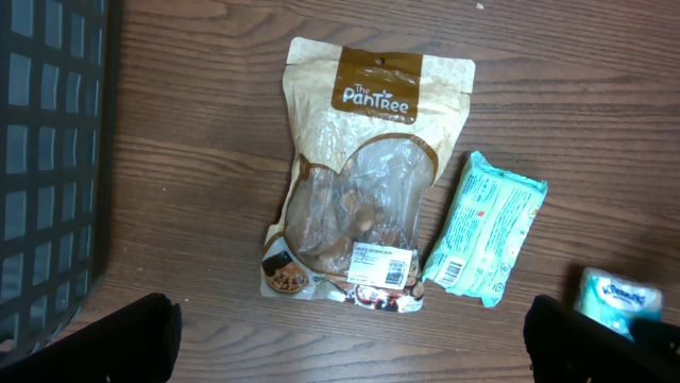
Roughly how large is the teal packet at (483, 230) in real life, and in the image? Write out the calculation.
Real size ≈ 11.8 cm
Edge pixels: (456, 294), (509, 171)
Apparent size = √((509 − 456)² + (294 − 171)²) = 134 px
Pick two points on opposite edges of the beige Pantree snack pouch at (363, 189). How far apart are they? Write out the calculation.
Real size ≈ 21.6 cm
Edge pixels: (349, 301), (381, 53)
Apparent size = √((381 − 349)² + (301 − 53)²) = 250 px
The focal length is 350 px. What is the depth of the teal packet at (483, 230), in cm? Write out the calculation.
Depth = focal length × real size ÷ apparent size = 350 × 11.8 ÷ 134 = 30.8 cm
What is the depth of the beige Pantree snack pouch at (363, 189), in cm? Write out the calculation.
Depth = focal length × real size ÷ apparent size = 350 × 21.6 ÷ 250 = 30.2 cm
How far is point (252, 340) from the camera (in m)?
0.332
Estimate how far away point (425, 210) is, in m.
0.321
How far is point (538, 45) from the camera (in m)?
0.307
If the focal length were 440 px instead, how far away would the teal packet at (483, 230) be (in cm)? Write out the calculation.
Depth = focal length × real size ÷ apparent size = 440 × 11.8 ÷ 134 = 38.7 cm
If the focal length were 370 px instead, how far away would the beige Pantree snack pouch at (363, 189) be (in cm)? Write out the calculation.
Depth = focal length × real size ÷ apparent size = 370 × 21.6 ÷ 250 = 32.0 cm
